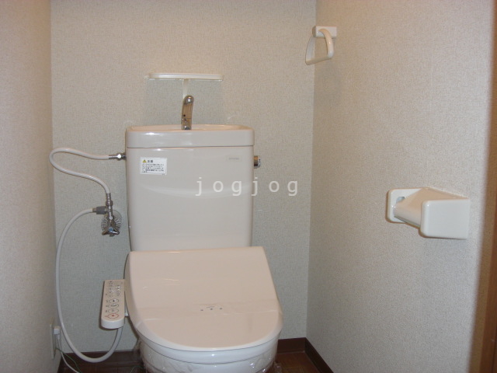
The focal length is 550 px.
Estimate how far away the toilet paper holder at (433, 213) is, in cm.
110.1
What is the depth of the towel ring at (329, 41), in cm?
170.8
